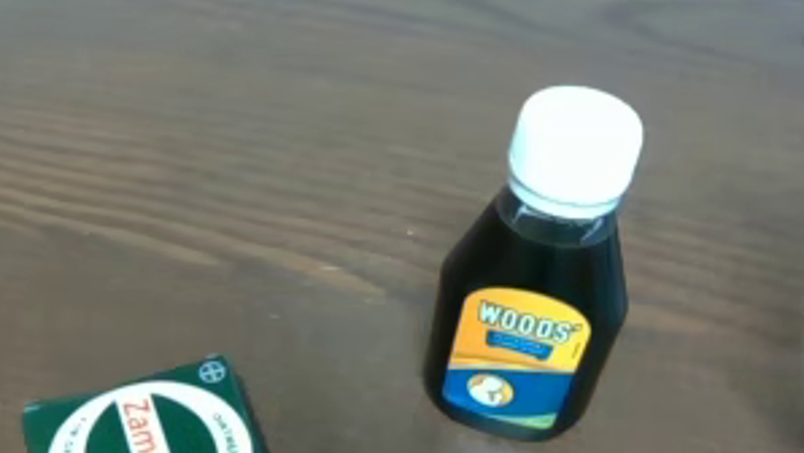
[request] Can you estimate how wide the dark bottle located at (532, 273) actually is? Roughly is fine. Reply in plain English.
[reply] The dark bottle located at (532, 273) is approximately 0.05 m in width.
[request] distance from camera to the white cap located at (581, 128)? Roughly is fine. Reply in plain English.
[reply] Seen from the camera, the white cap located at (581, 128) lies at a depth of 0.21 m.
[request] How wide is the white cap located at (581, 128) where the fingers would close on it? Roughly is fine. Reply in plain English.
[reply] To grasp the white cap located at (581, 128), the gripper must open about 0.03 m.
